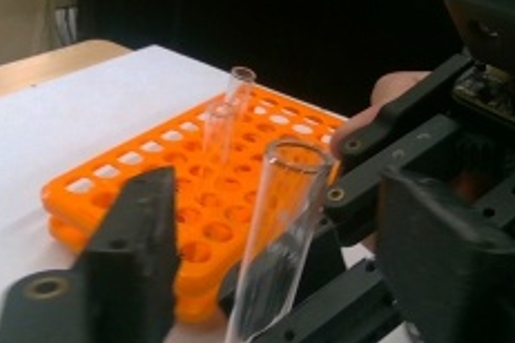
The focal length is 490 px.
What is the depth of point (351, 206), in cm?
14.9
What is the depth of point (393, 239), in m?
0.096
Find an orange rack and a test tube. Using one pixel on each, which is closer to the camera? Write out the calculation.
Orange rack: at (215, 203), depth ~ 30.7 cm
Test tube: at (279, 234), depth ~ 11.4 cm
Compare the depths: 11.4 < 30.7
Closer: test tube
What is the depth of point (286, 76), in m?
1.240
